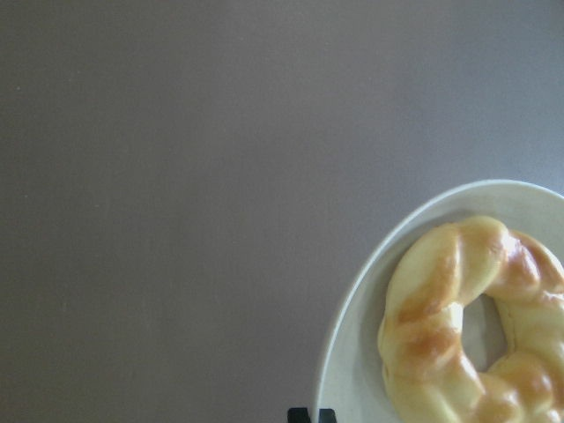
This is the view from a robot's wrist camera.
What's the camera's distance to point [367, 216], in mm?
298
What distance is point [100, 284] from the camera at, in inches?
9.1
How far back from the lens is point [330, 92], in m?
0.294
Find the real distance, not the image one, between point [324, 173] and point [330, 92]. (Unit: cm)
5.9
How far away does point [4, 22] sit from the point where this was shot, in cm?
22.3
